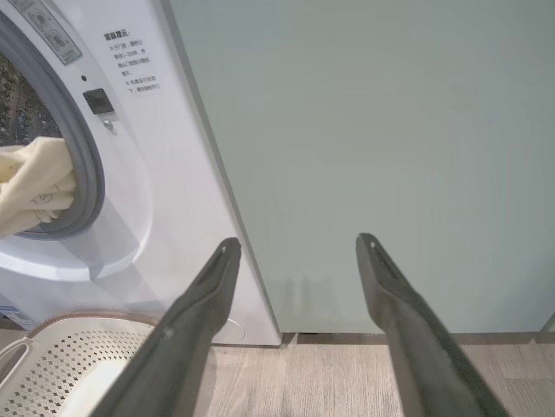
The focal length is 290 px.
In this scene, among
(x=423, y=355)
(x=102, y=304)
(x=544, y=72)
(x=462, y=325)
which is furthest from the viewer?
(x=102, y=304)

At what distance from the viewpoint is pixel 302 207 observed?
0.298m

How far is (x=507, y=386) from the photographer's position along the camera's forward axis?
41.1 cm

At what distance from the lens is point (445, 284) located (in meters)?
0.352

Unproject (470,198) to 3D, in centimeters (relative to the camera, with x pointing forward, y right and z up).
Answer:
(26.5, 19.2, 1.0)

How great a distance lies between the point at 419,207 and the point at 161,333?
10.87 inches

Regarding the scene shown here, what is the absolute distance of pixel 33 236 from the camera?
0.422 metres

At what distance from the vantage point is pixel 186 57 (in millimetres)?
220

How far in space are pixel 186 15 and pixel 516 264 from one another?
426 mm

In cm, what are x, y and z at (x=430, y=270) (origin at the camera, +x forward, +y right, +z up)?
(33.8, 19.2, -7.7)

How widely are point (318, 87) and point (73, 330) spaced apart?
594mm

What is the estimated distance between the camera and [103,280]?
0.436 meters

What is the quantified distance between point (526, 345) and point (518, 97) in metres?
0.486

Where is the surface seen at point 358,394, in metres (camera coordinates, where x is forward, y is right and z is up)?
(0.449, 0.133, -0.305)

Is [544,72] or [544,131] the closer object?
[544,72]

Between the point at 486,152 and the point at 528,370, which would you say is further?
the point at 528,370

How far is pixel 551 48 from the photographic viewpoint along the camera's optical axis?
177mm

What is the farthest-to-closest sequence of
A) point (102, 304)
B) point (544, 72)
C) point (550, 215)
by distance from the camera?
point (102, 304) > point (550, 215) > point (544, 72)

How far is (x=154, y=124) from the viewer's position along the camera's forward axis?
0.851 ft

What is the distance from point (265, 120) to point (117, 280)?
0.345 metres

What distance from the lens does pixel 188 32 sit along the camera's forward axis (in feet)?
0.681

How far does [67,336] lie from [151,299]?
0.221 meters
